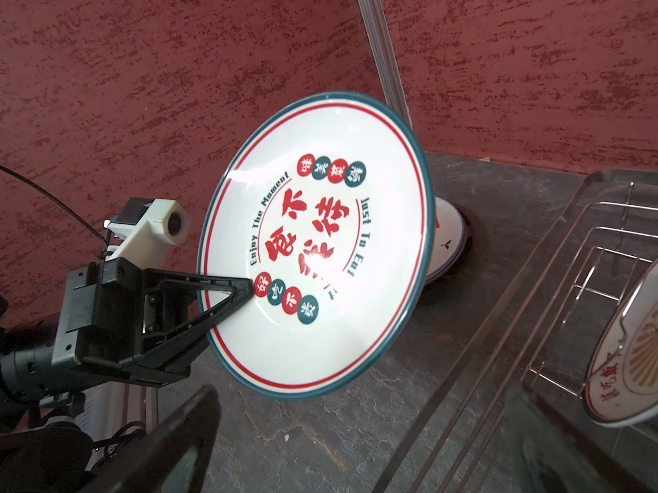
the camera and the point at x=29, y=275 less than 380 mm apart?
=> no
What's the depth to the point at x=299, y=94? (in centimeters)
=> ~61.2 cm
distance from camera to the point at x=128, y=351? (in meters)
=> ~0.208 m
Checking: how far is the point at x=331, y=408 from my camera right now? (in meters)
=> ~0.348 m
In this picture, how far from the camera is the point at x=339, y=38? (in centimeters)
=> ~61.2 cm
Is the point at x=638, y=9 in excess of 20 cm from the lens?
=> yes
